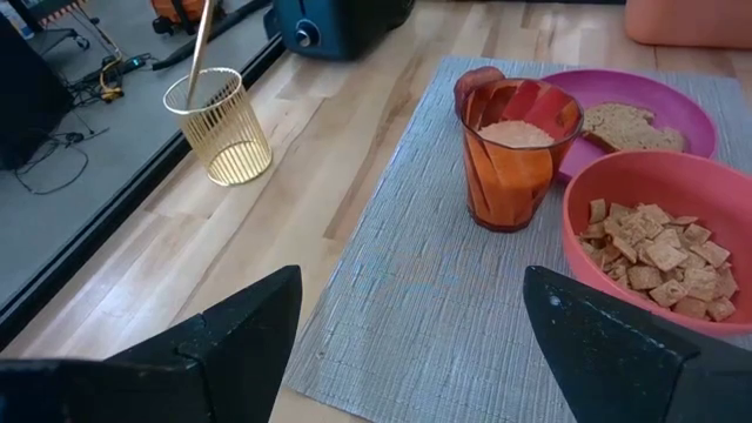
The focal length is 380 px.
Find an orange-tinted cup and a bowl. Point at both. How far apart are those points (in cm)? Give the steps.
Orange-tinted cup: at (510, 172), depth ≈ 28.2 cm
Bowl: at (696, 187), depth ≈ 29.6 cm
Gap in the image plane ≈ 15.2 cm
Depth gap = 29.6 - 28.2 = 1.4 cm
Total distance = sqrt(gap in the image plane^2 + depth gap^2) = sqrt(15.2^2 + 1.4^2) = 15.3 cm
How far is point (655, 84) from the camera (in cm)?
42.3
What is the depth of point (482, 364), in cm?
27.9
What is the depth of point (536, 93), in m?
0.315
